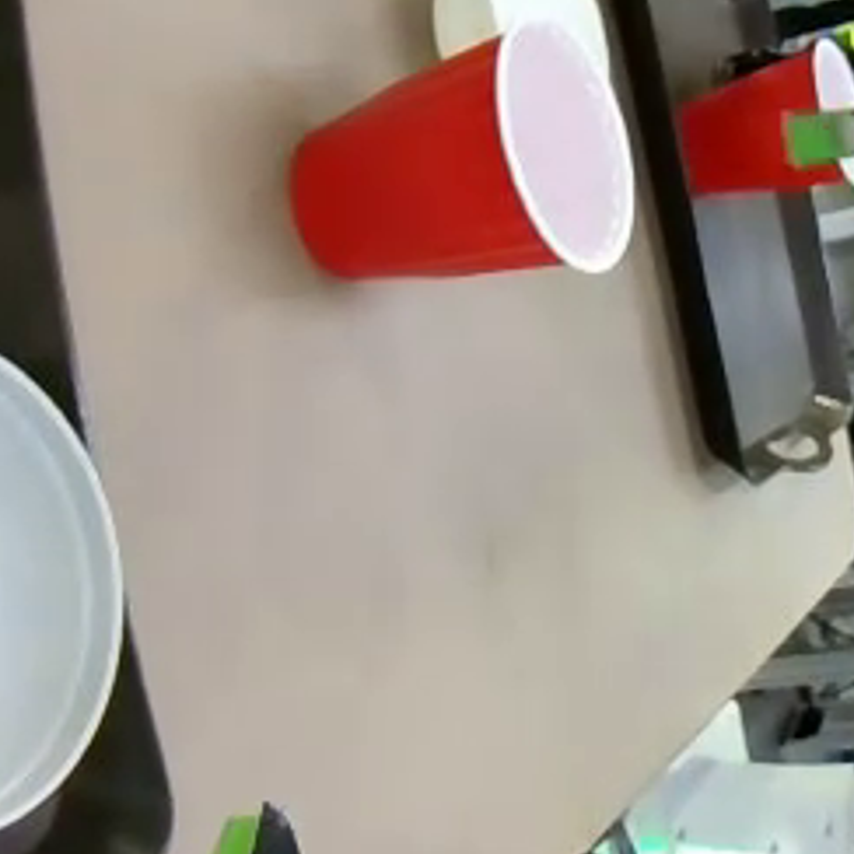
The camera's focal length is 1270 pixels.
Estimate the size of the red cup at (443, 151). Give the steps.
Real size ≈ 13.0 cm
Edges: (294, 156), (626, 146)
Apparent size = √((626 - 294)² + (156 - 146)²) = 332 px
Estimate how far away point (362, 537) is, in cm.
49.8
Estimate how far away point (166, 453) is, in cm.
40.9
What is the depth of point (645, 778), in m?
0.676
